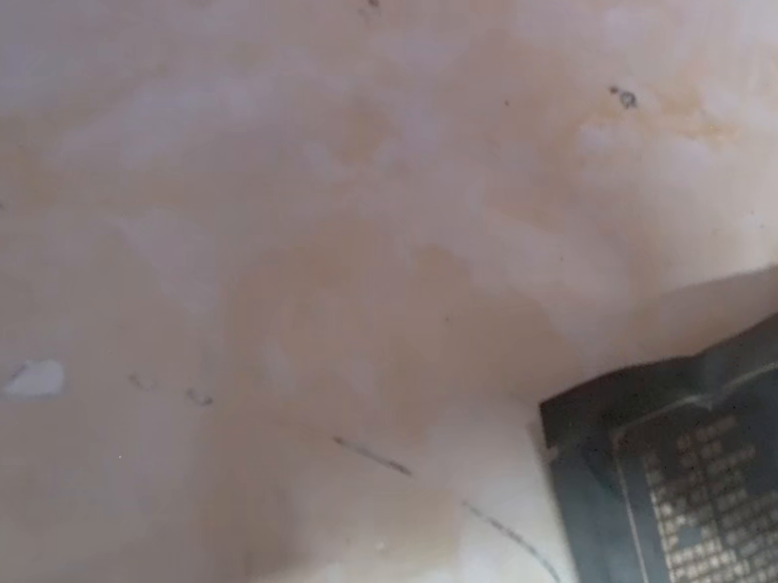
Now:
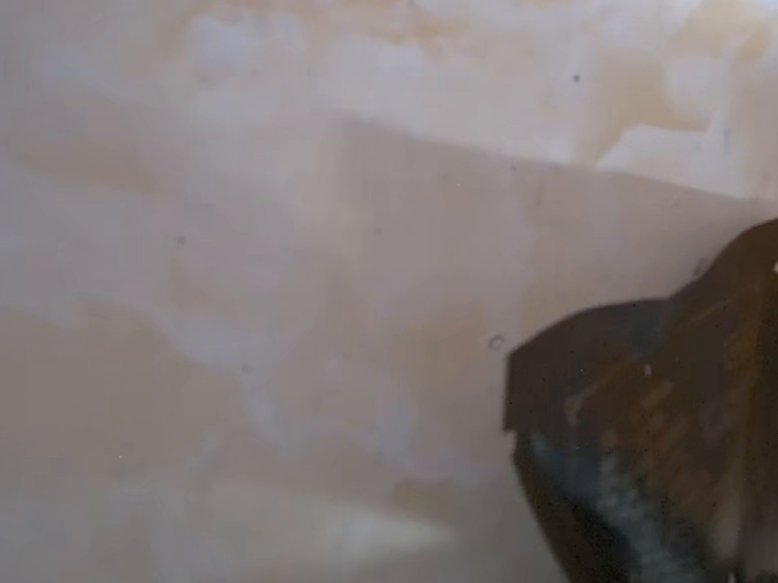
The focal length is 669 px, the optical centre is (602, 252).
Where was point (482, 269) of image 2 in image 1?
[735, 297]
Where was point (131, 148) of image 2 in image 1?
[542, 201]
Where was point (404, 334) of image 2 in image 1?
[680, 336]
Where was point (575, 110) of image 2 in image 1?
out of view
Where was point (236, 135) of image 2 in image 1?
[595, 196]
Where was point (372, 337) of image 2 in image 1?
[660, 335]
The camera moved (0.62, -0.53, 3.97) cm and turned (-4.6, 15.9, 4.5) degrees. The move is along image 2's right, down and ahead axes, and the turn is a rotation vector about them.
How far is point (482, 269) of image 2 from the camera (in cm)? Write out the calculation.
Match in image 1: (735, 297)
Lens distortion: small
With the camera's turn undone = (735, 297) rotated by (4.6, -15.9, -4.5) degrees = (548, 240)
Shift in x = 548 - 482 = 66 px
Pixels from centre = 548 - 602 = -54 px
Depth = (focal length * move right - pixels from centre * move ahead) / shift = (669 * 0.62 - (-54) * 3.97) / 66 = (414.78 - (-214.38)) / 66 = 629.16 / 66 = 9.5 cm
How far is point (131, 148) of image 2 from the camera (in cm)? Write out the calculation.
Match in image 1: (542, 201)
Lens distortion: small
With the camera's turn undone = (542, 201) rotated by (4.6, -15.9, -4.5) degrees = (337, 154)
Shift in x = 337 - 131 = 206 px
Pixels from centre = 337 - 602 = -265 px
Depth = (focal length * move right - pixels from centre * move ahead) / shift = (669 * 0.62 - (-265) * 3.97) / 206 = (414.78 - (-1052.05)) / 206 = 1466.83 / 206 = 7.1 cm
